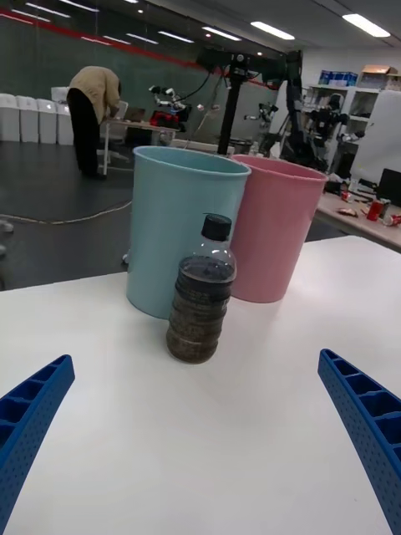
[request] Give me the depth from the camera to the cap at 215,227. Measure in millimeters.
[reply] Roughly 353 millimeters
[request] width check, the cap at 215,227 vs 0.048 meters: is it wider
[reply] No
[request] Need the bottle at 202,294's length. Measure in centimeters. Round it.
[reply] Roughly 19 centimeters
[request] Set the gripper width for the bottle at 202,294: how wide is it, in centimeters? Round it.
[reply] Roughly 7 centimeters
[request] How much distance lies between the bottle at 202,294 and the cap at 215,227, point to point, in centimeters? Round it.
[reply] Roughly 8 centimeters
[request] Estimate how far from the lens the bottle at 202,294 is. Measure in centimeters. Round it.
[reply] Roughly 37 centimeters
